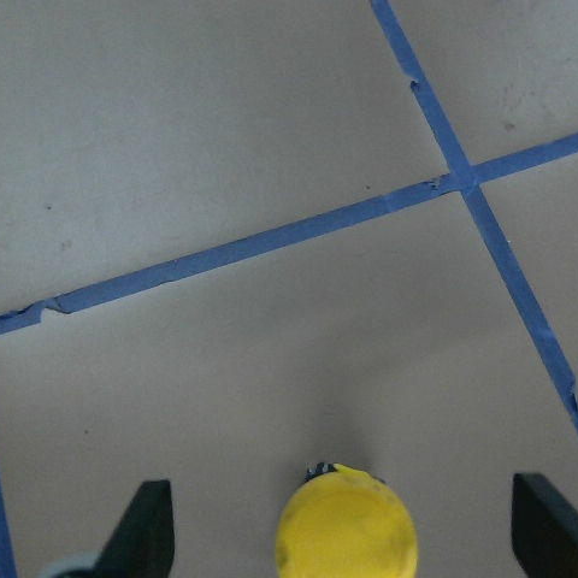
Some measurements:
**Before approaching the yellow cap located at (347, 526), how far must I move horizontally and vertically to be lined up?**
Right by 0.1 in; down by 0.5 in.

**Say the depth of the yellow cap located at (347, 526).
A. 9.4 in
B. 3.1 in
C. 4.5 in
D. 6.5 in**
D

